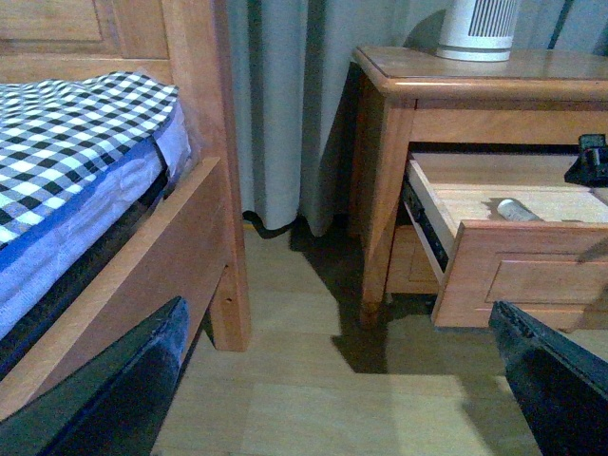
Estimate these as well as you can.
Which is more close to camera, the spot near 456,71 or point 399,36? the spot near 456,71
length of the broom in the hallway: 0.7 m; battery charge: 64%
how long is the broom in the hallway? the broom in the hallway is 0.7 m long.
Does point 273,334 sit beyond the 600 millimeters mark from the camera? Reply YES or NO. YES
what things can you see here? a wooden bed with checked bedding, a blue-grey curtain, a wooden cabinet with an open drawer, a small grey item in the drawer, a white cylinder on top, and two dark gripper fingers.
How far back from the lens is point 40,168, in mm? ~253 millimeters
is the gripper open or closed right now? it's open
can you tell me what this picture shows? it's a bedroom-like scene with a wooden bed frame on the left, a wooden cabinet with a pulled-out drawer on the right, and dark gripper fingers at the bottom edges.
